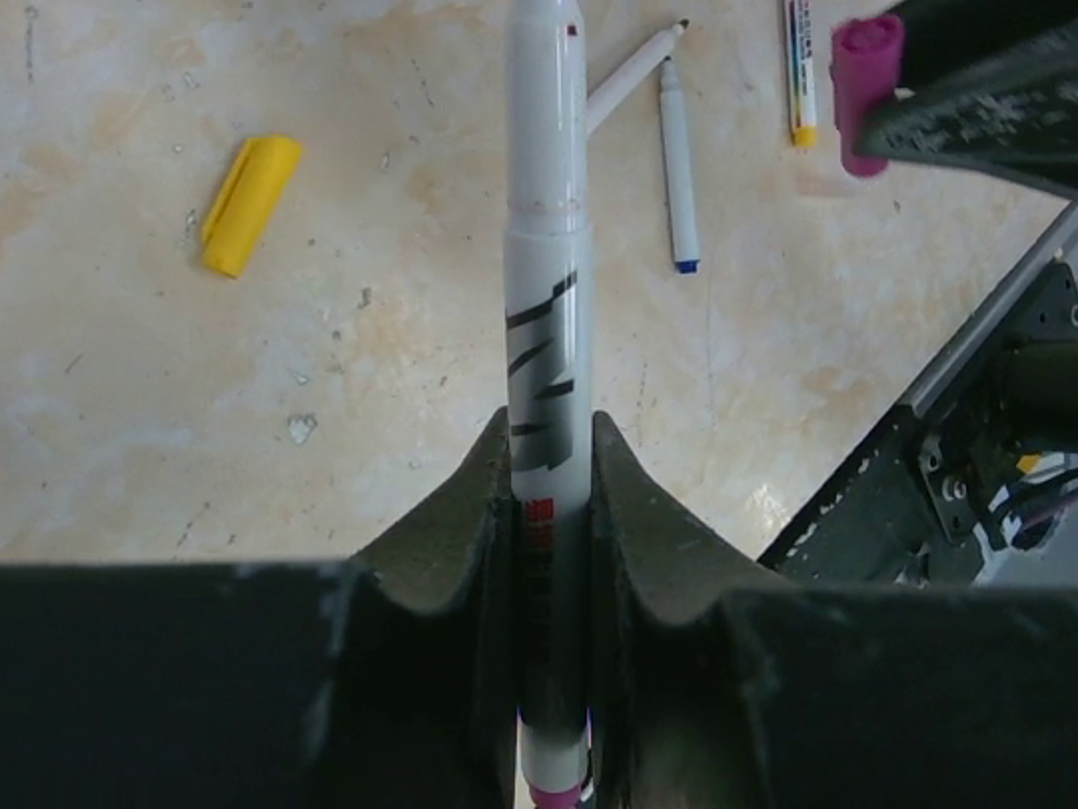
Operator: Turning the camera which way, right or left, would fail to move the yellow cap at (x=264, y=168) toward the centre of the frame?
Robot: right
Operator: If the two were slid sideways, each keeping its distance from the camera, until they overlapped in the picture, which of the magenta cap at (x=867, y=48) or the yellow cap at (x=264, y=168) would be partly hidden?
Robot: the yellow cap
Operator: Would the centre of the photo get closer to the yellow cap at (x=264, y=168) if the yellow cap at (x=264, y=168) were nudged slightly rightward?
Robot: yes
Operator: Suppose the image were accidentally flipped left-to-right. On which side of centre would the magenta cap at (x=867, y=48) then be, left or right?
Robot: left
